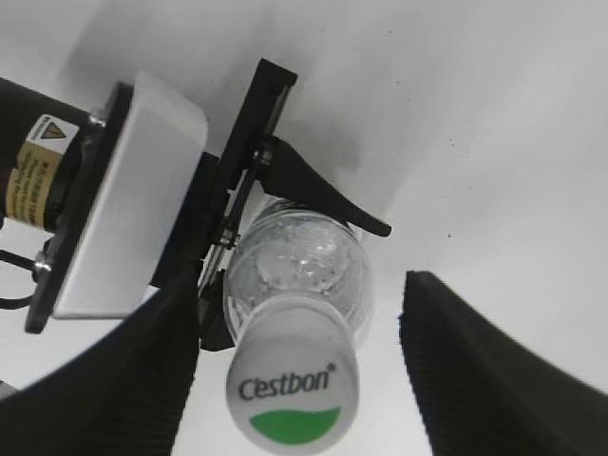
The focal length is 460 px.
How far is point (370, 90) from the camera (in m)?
0.265
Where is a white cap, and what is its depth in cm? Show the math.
Pixel: (292, 384)
Endpoints: (228, 374), (357, 374)
Span in pixels = 357 - 228 = 129 px
Physical span ≈ 3.0 cm
Distance = focal length × physical span / span in pixels = 460 × 3.0 / 129 = 10.7 cm
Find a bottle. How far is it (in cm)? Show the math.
Pixel: (315, 249)
Endpoints: (228, 327), (366, 327)
Span in pixels = 366 - 228 = 138 px
Physical span ≈ 5.3 cm
Distance = focal length × physical span / span in pixels = 460 × 5.3 / 138 = 17.7 cm
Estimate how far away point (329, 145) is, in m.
0.272
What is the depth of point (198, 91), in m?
0.270
